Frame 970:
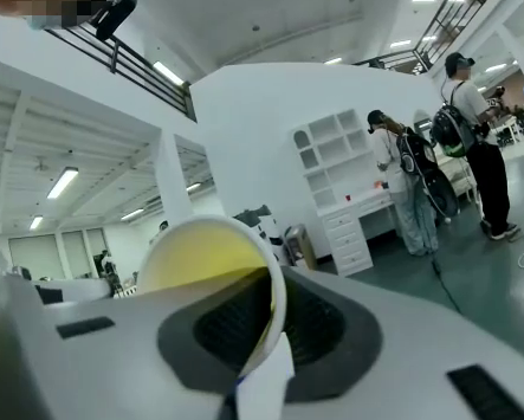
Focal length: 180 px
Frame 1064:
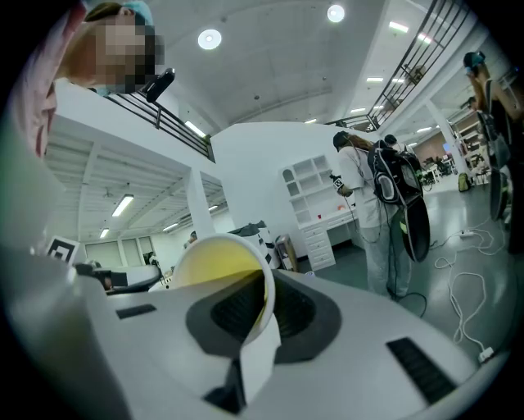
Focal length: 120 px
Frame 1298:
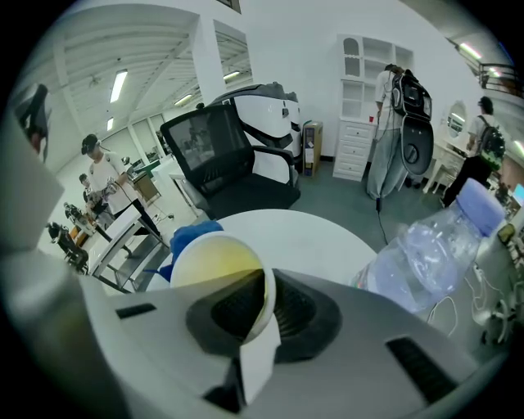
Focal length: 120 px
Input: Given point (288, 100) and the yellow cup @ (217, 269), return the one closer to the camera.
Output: the yellow cup @ (217, 269)
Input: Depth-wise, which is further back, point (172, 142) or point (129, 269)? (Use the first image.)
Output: point (129, 269)
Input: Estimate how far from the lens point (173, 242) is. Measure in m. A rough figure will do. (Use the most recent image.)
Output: 0.2 metres
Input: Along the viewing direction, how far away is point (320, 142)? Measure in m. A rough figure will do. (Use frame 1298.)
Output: 1.5 metres
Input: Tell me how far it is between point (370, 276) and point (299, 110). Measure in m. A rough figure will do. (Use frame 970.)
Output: 2.3 metres
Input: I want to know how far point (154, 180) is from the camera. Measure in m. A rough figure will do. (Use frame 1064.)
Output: 2.0 metres
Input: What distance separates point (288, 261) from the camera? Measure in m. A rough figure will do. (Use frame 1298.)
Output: 0.2 metres
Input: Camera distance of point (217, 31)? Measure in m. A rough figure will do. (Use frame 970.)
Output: 3.4 metres
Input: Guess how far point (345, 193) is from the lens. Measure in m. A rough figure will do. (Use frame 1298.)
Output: 1.3 metres
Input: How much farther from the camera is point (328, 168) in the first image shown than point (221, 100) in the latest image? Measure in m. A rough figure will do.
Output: 1.4 metres
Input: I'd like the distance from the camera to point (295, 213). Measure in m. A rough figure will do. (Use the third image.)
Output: 0.3 metres
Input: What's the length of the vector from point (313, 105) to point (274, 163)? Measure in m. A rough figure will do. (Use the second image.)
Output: 5.6 metres
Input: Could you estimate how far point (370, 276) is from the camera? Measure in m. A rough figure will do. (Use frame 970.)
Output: 1.6 metres
